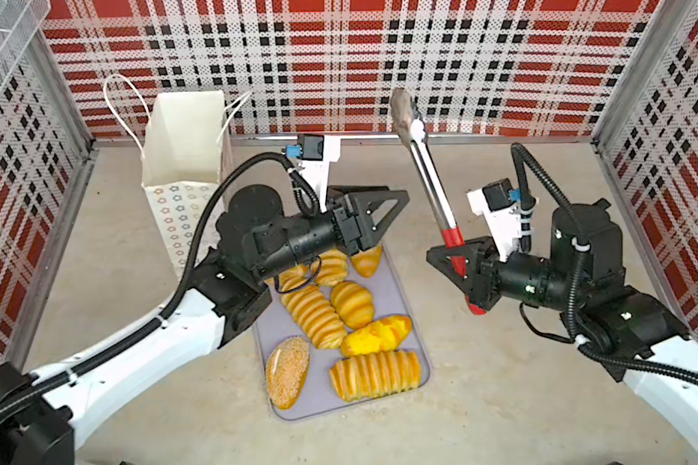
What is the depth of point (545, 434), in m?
0.839
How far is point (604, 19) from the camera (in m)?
1.044
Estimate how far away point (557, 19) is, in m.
1.049
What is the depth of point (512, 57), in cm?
112.9
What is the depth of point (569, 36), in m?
1.077
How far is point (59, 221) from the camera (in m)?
1.157
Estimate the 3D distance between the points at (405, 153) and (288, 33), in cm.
49.1
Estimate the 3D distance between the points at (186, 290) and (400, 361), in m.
0.423
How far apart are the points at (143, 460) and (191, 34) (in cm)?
75.7
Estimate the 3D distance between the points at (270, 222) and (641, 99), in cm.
94.4
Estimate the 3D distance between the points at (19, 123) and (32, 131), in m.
0.045
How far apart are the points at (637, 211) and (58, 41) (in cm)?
123.0
